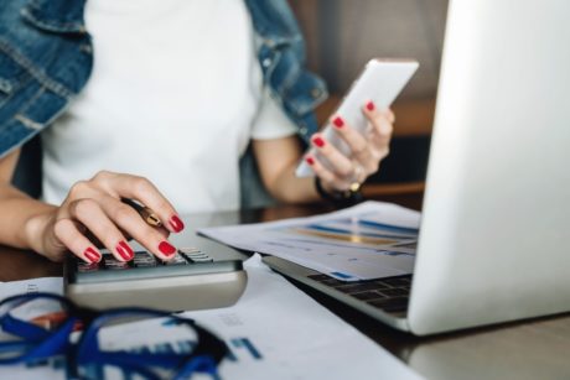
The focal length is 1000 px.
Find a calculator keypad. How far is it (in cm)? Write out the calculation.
Location: (145, 260)
Opposite edges: (77, 266), (210, 256)
Apparent span = √((210 − 77)² + (266 − 256)²) = 133 px
Physical span ≈ 11.2 cm
Distance from the camera = focal length × physical span ÷ apparent span = 1000 × 11.2 ÷ 133 = 84.2 cm
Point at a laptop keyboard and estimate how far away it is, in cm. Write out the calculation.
Location: (373, 291)
Opposite edges: (307, 276), (408, 296)
Apparent span = √((408 − 307)² + (296 − 276)²) = 103 px
Physical span ≈ 8.3 cm
Distance from the camera = focal length × physical span ÷ apparent span = 1000 × 8.3 ÷ 103 = 80.6 cm
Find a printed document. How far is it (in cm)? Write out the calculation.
Location: (335, 241)
Opposite edges: (201, 232), (414, 241)
Apparent span = √((414 − 201)² + (241 − 232)²) = 213 px
Physical span ≈ 22.6 cm
Distance from the camera = focal length × physical span ÷ apparent span = 1000 × 22.6 ÷ 213 = 106.1 cm
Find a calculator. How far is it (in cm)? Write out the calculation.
Location: (155, 281)
Opposite edges: (65, 281), (247, 281)
Apparent span = 247 − 65 = 182 px
Physical span ≈ 14.0 cm
Distance from the camera = focal length × physical span ÷ apparent span = 1000 × 14.0 ÷ 182 = 76.9 cm
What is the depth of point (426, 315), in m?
0.71
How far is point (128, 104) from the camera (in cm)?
143.8
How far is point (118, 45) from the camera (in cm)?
144.9
